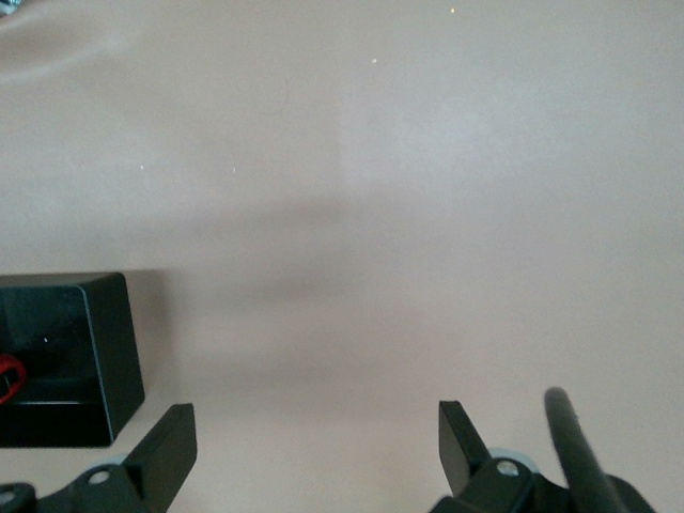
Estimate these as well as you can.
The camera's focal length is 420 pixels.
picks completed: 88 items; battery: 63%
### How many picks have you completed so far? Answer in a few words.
88 items

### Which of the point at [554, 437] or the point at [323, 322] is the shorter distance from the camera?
point at [554, 437]

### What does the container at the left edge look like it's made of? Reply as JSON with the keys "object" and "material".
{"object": "container", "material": "plastic"}

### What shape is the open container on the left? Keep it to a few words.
Rectangular, like a box

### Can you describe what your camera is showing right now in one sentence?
I see a mostly bare, pale, slightly shiny surface with an open black box holding something red at the left edge, and my dark gripper fingers at the bottom.

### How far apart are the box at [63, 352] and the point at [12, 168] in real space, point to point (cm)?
29.3

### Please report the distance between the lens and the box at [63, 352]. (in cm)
65.9

